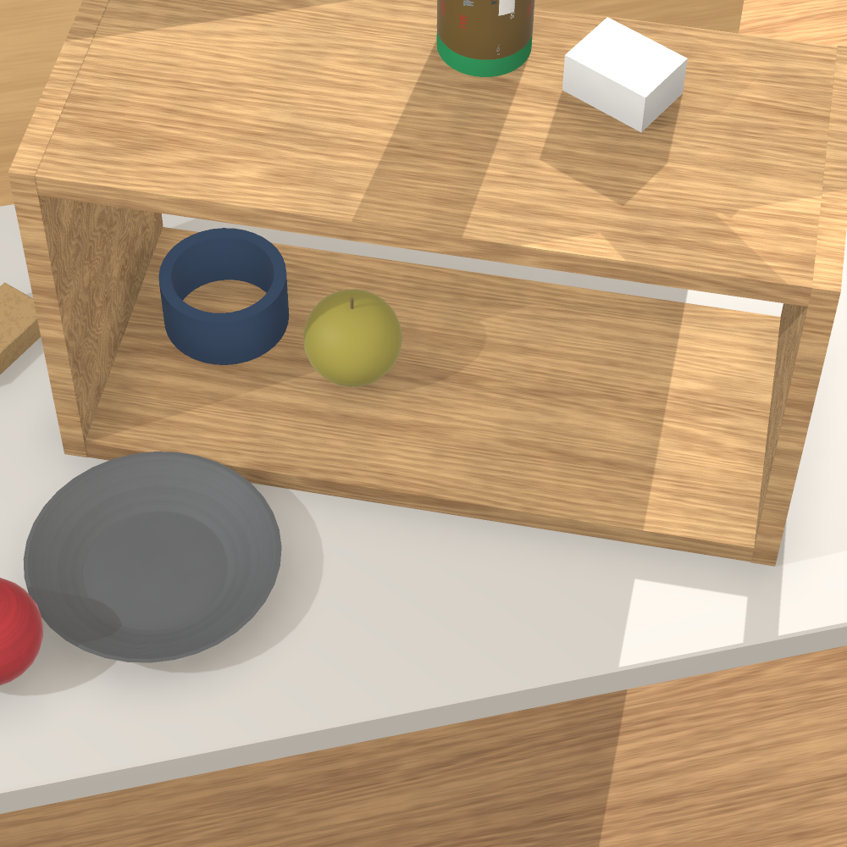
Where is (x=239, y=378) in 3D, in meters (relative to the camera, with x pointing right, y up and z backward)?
(-0.136, 0.033, -1.591)

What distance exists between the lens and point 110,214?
1.529 meters

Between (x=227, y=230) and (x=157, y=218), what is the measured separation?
7.5 centimetres

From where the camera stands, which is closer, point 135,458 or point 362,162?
point 362,162

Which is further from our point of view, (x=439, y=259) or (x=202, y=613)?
(x=439, y=259)

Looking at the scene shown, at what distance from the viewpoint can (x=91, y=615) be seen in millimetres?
1473

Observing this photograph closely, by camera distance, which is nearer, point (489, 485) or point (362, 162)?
point (362, 162)

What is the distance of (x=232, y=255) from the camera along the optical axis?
5.347ft

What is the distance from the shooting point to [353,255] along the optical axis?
1668mm

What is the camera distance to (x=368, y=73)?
4.599 ft

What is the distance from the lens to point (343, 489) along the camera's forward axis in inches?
60.53

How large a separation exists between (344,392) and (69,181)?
1.048ft

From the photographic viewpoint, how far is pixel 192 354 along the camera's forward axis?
1.598 metres

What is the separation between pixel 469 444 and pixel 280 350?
0.165 m

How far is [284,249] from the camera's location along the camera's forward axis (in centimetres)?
167.2

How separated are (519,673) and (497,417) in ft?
0.681

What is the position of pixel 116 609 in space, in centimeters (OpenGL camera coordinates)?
(-21.0, -12.7, -148.0)

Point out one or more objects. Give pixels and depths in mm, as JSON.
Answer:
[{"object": "block", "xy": [624, 74], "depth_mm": 1359}]
